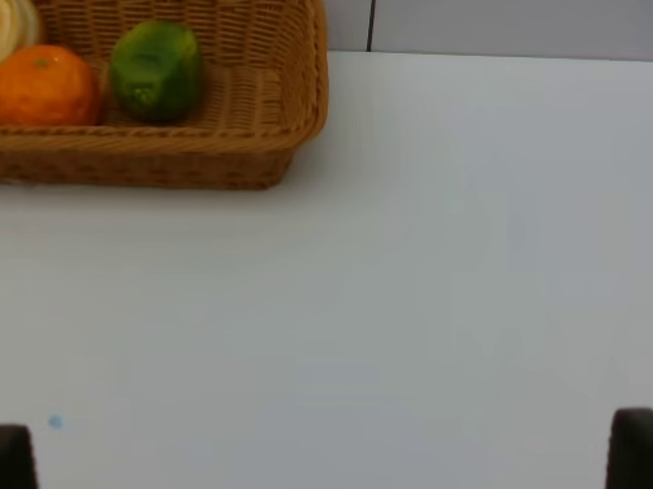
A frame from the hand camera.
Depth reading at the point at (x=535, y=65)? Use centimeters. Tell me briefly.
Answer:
68 cm, roughly.
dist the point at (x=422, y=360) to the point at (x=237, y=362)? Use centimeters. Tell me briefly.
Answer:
Roughly 11 cm.
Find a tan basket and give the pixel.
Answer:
(x=142, y=155)
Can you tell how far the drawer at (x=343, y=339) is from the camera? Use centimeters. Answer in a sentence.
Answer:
I can't see the drawer here.
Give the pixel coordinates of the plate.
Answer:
This image doesn't seem to have a plate in it.
